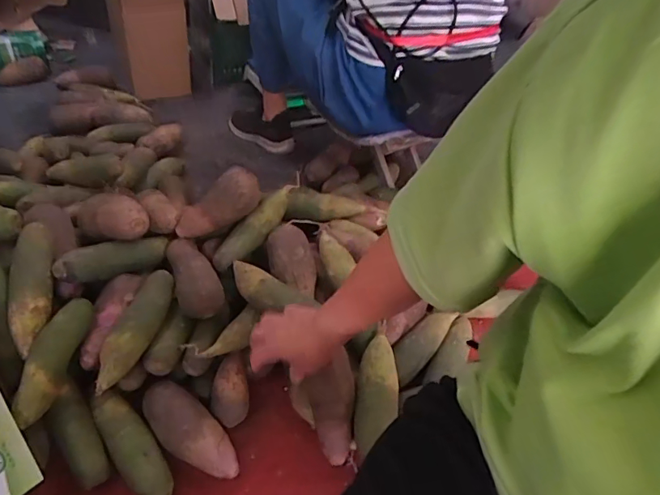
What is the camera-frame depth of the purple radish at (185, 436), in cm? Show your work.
Edges: (148, 388), (232, 479)
Real size across the view: about 17.7 cm
Size in pixels = sqrt((232 - 148)^2 + (479 - 388)^2) = 124 px
Focal length: about 480 px
Depth = focal length * real size / size in pixels = 480 * 17.7 / 124 = 68.5 cm
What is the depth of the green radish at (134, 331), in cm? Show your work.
Edges: (171, 275), (95, 392)
Real size across the view: about 20.3 cm
Size in pixels = sqrt((171 - 95)^2 + (392 - 275)^2) = 140 px
Depth = focal length * real size / size in pixels = 480 * 20.3 / 140 = 69.6 cm
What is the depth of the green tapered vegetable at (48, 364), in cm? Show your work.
Edges: (80, 298), (20, 428)
Real size across the view: about 19.5 cm
Size in pixels = sqrt((80 - 20)^2 + (428 - 298)^2) = 143 px
Depth = focal length * real size / size in pixels = 480 * 19.5 / 143 = 65.5 cm
